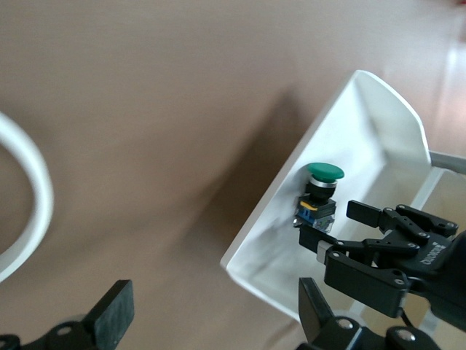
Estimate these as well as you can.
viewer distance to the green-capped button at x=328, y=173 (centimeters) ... 28.4
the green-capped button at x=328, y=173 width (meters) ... 0.033
